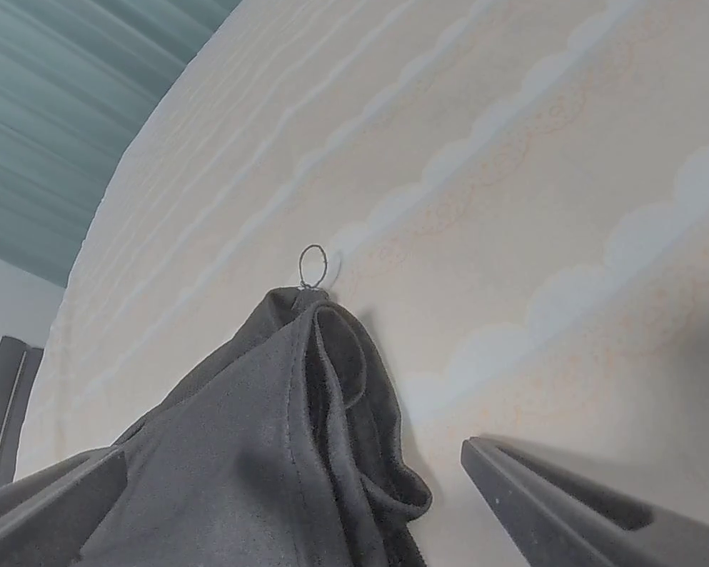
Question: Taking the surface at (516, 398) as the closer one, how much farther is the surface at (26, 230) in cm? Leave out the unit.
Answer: 146.6

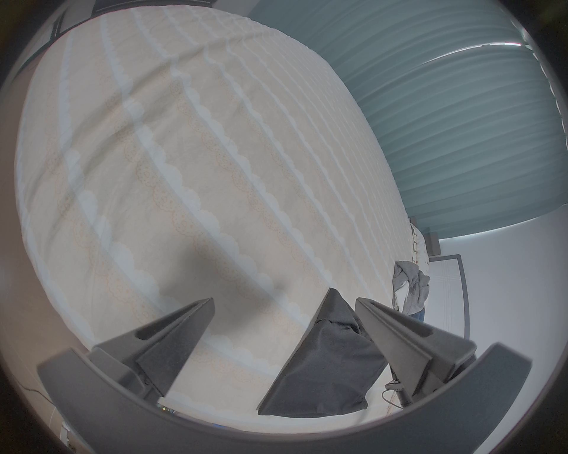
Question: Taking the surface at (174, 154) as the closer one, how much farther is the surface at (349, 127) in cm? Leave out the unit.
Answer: 36.4

